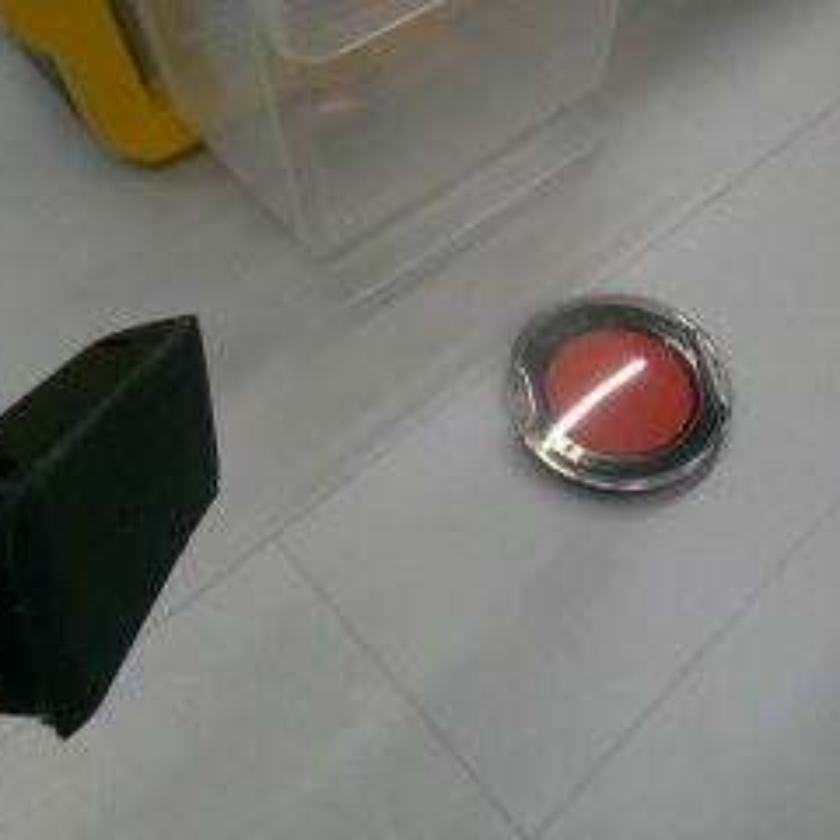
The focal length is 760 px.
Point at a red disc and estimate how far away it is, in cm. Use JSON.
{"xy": [621, 383], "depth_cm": 21.1}
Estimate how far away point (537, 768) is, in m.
0.167
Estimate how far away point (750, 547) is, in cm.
19.5
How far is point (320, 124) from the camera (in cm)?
18.1
